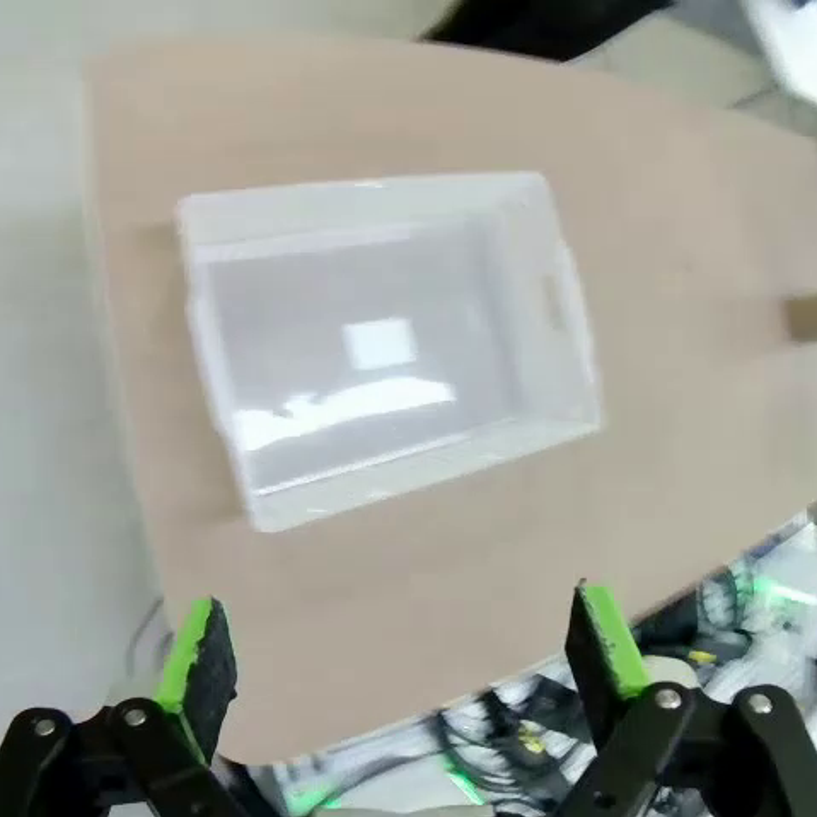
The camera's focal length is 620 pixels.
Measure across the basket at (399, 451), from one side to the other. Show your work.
True size ~ 21.3 cm
Opposite edges: (351, 183), (431, 483)
Size in the image = sqrt((431 - 351)**2 + (483 - 183)**2) = 310 px
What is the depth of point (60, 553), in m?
1.114
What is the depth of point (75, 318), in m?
1.143
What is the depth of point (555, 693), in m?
0.689
